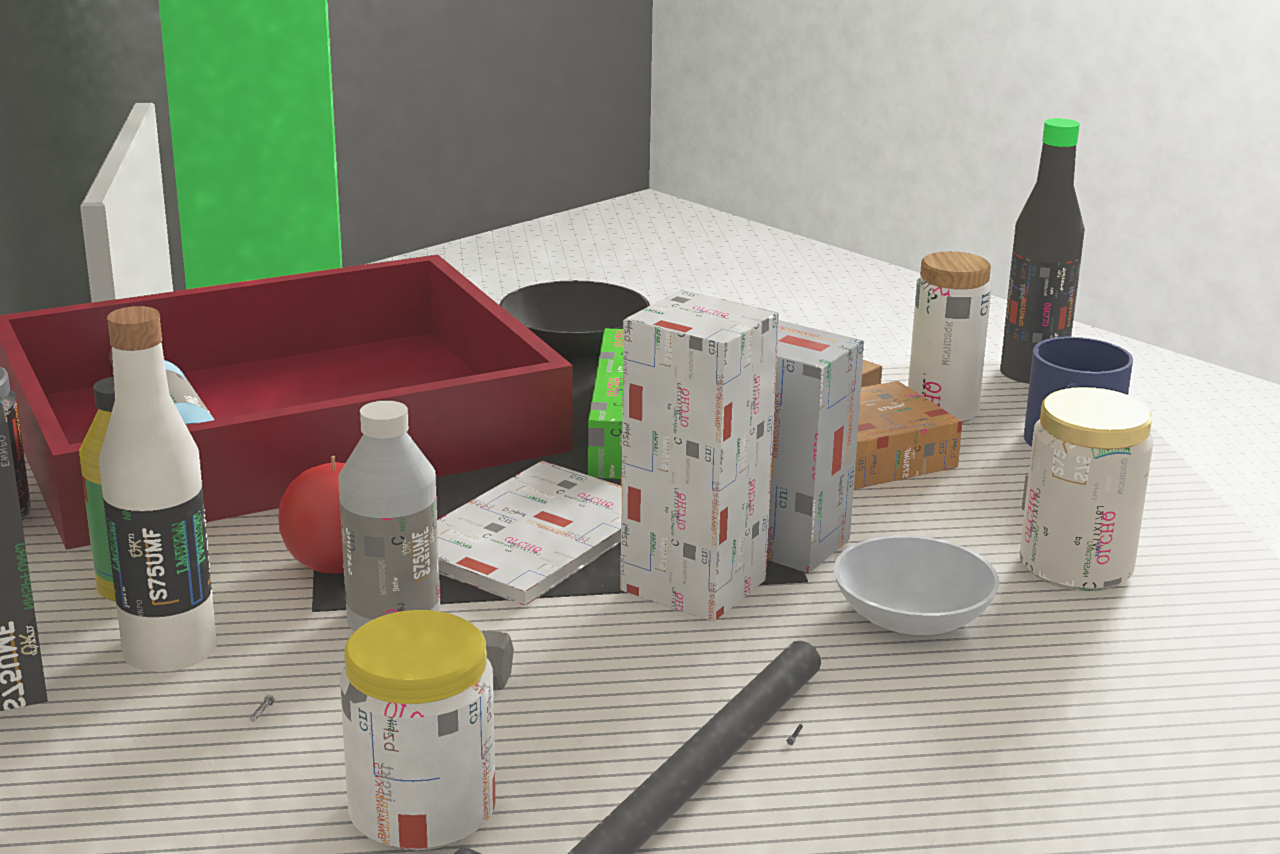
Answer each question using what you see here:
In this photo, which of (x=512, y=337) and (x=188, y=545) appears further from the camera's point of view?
(x=512, y=337)

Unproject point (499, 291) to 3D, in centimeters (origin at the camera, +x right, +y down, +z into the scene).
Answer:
(-34.0, -32.8, 426.8)

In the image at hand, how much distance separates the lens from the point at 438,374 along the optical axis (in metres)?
1.565

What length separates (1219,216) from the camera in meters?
3.800

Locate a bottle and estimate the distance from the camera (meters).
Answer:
(388,520), 1.123 meters

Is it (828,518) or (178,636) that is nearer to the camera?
(178,636)

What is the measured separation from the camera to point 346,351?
161.2 cm

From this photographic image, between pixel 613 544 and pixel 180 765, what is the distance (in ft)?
1.221

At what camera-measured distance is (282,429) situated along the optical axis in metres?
1.307

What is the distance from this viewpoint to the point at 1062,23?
3946 mm

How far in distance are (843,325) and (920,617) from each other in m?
2.990

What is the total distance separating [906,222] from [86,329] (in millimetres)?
3165

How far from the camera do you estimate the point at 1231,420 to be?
3.630m

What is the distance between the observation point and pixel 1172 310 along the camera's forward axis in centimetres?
394.7

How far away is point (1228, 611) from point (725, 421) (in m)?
0.383

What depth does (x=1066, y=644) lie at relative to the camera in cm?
117.1

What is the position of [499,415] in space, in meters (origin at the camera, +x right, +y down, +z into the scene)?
(-0.111, -0.009, 1.387)

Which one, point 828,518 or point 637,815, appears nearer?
point 637,815
